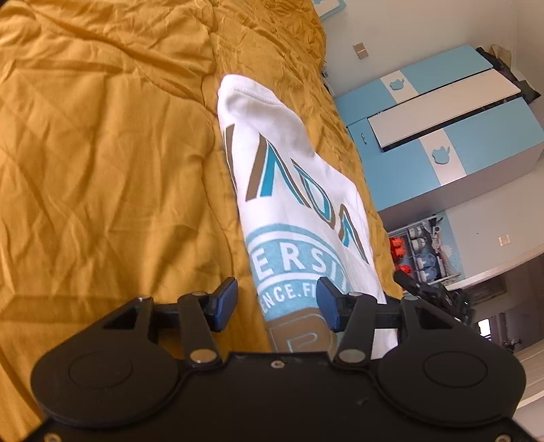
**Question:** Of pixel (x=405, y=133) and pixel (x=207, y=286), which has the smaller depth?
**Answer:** pixel (x=207, y=286)

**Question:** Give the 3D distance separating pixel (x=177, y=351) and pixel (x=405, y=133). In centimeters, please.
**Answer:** about 192 cm

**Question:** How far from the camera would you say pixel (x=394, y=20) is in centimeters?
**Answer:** about 138 cm

